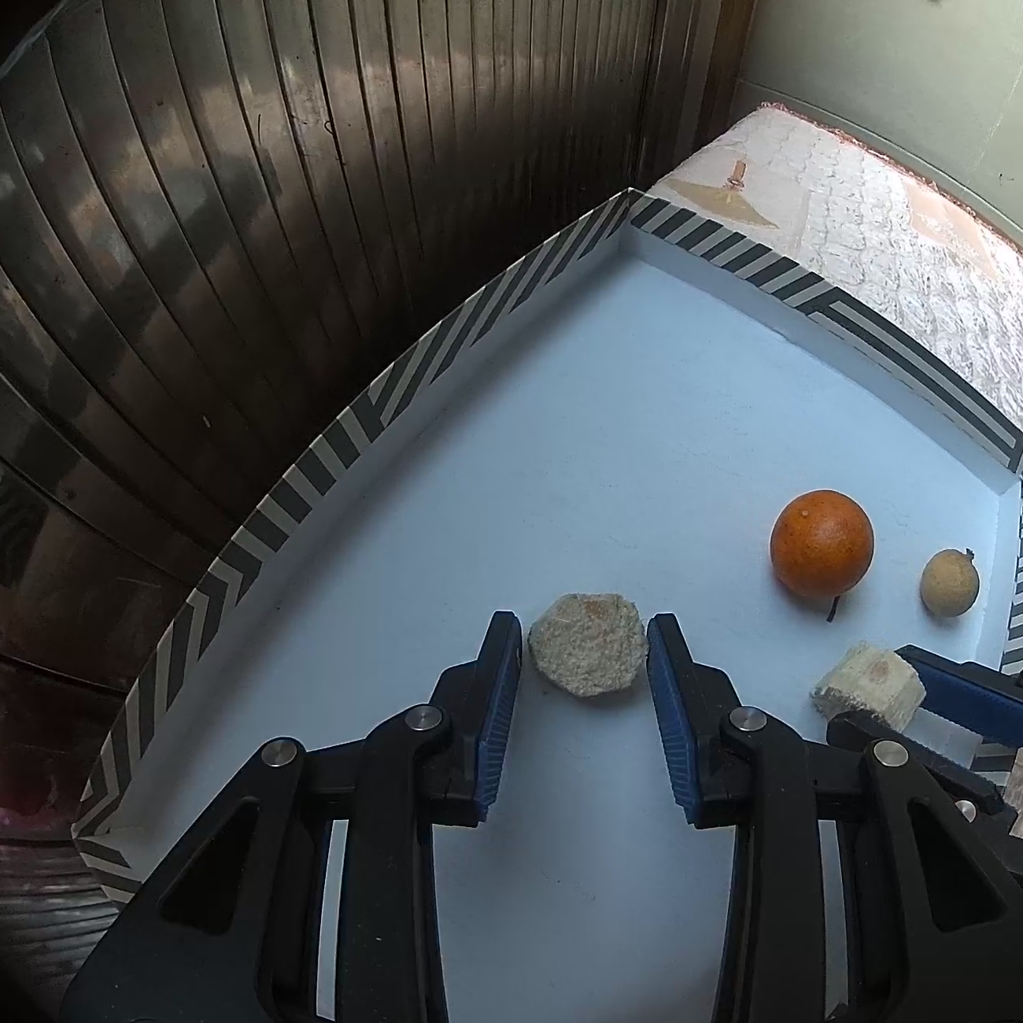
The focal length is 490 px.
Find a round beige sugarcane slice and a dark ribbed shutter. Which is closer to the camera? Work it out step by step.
Round beige sugarcane slice: at (589, 645), depth ≈ 11.7 cm
Dark ribbed shutter: at (274, 236), depth ≈ 16.2 cm
Compare the depths: 11.7 < 16.2
Closer to the camera: round beige sugarcane slice
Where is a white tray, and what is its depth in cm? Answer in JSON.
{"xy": [507, 441], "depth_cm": 16.1}
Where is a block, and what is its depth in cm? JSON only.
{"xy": [870, 684], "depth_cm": 10.8}
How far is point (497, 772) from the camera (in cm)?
8.4
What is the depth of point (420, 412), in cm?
15.0
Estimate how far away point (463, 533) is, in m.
0.147
